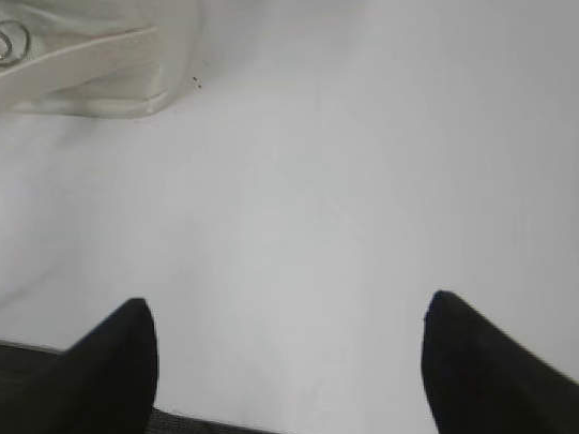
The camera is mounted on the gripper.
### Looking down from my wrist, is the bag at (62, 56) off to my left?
yes

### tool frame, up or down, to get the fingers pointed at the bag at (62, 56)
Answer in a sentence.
To aim directly at the bag at (62, 56), the end effector must shift, in its own frame, up.

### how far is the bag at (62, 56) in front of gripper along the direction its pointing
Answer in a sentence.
The approach-axis offset between the TCP and the bag at (62, 56) is 0.236 metres.

